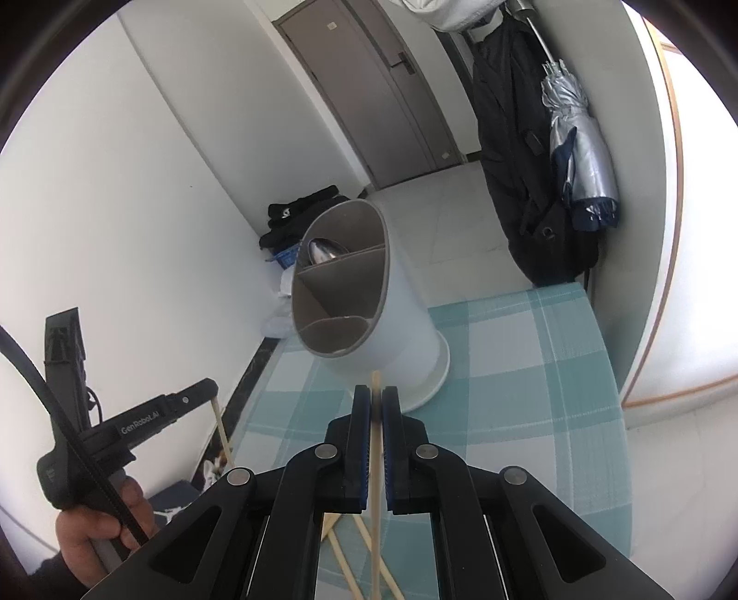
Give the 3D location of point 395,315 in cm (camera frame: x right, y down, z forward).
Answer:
(1.4, -0.4, 20.5)

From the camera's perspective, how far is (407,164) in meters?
2.19

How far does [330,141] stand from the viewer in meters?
2.01

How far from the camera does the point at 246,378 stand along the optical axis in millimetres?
1123

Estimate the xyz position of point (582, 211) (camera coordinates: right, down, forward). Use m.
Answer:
(0.253, -0.134, 0.263)

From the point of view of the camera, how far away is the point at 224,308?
1090mm

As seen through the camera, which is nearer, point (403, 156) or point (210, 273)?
point (210, 273)

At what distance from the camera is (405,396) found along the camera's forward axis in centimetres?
25.1

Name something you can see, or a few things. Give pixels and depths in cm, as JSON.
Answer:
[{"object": "folded silver umbrella", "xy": [577, 139], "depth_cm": 21.2}, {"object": "holder", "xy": [406, 323], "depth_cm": 21.6}, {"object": "dark coat", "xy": [521, 162], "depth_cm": 30.4}]

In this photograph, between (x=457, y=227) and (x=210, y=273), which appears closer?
(x=210, y=273)

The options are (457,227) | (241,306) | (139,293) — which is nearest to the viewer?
(139,293)

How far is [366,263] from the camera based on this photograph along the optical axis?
0.725 feet

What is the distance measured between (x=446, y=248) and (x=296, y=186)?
1.05 meters

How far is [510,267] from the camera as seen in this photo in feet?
3.10

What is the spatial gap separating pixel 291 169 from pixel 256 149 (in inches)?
11.88

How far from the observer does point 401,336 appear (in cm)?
21.5

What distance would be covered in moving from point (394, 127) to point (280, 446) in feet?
7.93

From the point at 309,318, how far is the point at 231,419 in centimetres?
101.9
